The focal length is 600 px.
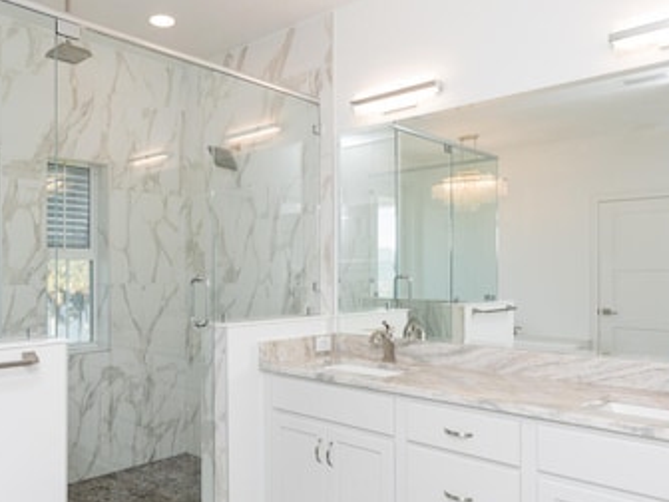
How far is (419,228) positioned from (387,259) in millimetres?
237

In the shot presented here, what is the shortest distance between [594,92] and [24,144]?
2138mm

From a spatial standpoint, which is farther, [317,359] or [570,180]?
[317,359]

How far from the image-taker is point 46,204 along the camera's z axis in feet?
6.98

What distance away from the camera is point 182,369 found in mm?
3082

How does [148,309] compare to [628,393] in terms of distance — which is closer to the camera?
[628,393]

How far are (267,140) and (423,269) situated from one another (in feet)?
3.42

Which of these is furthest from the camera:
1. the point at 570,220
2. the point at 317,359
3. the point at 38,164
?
the point at 317,359

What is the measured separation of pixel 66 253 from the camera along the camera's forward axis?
95.9 inches

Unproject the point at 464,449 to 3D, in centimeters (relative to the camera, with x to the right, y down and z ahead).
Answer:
(44, 70, 216)

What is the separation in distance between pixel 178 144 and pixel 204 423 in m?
1.46

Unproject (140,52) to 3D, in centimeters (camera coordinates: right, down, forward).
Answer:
(-88, -89, 264)

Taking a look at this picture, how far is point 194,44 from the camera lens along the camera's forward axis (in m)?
3.59

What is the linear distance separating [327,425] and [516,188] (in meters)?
1.28

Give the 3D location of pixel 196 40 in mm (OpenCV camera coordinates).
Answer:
(-833, -1239, 3519)

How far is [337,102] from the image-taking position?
3.21 m

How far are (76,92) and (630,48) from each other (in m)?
2.11

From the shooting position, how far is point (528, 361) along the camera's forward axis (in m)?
2.65

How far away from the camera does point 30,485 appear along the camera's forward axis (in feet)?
6.07

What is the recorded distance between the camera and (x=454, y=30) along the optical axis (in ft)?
9.25

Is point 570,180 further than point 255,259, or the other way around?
point 255,259

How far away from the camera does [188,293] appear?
2.99m

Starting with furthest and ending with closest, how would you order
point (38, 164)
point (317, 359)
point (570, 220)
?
point (317, 359), point (570, 220), point (38, 164)
